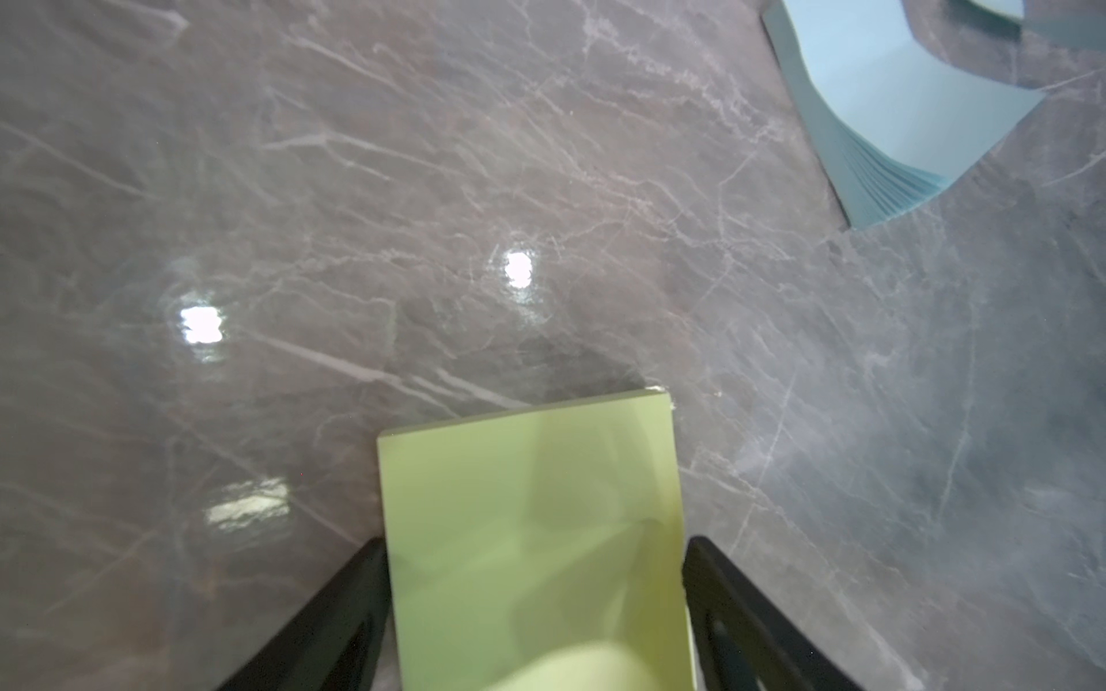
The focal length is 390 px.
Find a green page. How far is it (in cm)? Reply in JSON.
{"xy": [536, 512], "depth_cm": 9.2}
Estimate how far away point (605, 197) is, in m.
0.113
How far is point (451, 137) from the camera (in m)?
0.101
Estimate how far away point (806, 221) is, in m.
0.136
